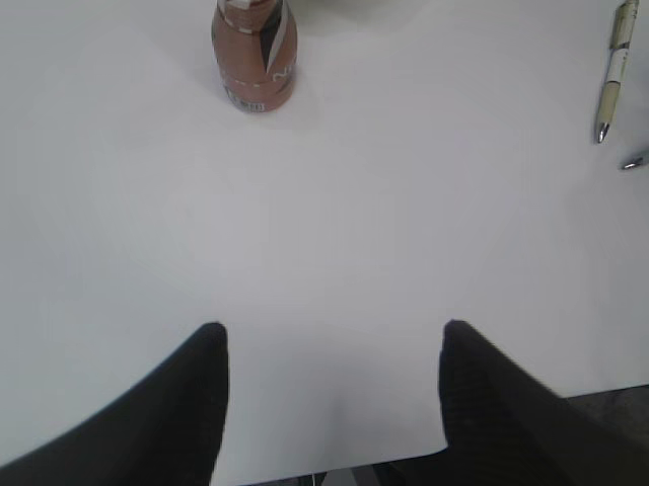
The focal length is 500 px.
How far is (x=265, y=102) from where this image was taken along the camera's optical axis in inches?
14.78

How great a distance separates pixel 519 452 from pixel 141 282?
332mm

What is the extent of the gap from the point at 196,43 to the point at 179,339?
234mm

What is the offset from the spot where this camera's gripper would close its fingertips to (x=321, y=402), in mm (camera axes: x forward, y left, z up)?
(242, 4, -96)

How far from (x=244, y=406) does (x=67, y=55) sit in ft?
0.987

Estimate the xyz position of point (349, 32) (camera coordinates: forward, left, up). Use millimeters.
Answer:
(420, -20, 162)

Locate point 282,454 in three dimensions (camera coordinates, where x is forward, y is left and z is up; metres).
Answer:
(0.354, 0.030, -0.160)

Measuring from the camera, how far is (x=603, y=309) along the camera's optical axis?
1.305 feet

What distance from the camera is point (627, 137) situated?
427 millimetres

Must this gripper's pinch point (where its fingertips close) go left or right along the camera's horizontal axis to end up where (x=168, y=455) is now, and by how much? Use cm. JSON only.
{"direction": "left", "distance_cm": 2.8}

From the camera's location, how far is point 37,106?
0.383m

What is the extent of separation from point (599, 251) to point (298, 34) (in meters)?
0.302

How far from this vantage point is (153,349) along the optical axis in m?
0.356

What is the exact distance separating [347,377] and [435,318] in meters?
0.081

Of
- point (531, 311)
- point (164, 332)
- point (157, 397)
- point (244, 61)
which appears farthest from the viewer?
point (531, 311)

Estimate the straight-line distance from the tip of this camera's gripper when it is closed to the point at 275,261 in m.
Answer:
0.260

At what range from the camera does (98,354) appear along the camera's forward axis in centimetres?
35.3

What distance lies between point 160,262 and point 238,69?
150 mm

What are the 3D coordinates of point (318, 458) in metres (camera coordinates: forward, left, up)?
(0.356, 0.004, -0.164)

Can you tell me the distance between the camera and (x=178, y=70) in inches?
15.69

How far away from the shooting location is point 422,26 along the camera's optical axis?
1.400 ft

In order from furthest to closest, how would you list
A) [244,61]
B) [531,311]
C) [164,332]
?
1. [531,311]
2. [164,332]
3. [244,61]

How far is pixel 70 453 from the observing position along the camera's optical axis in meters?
0.069

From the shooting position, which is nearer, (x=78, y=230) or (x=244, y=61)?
(x=244, y=61)

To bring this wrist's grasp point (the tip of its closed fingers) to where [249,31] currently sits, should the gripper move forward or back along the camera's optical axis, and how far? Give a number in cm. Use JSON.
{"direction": "forward", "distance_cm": 17.8}

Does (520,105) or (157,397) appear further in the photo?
(520,105)

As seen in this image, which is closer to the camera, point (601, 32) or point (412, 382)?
point (412, 382)
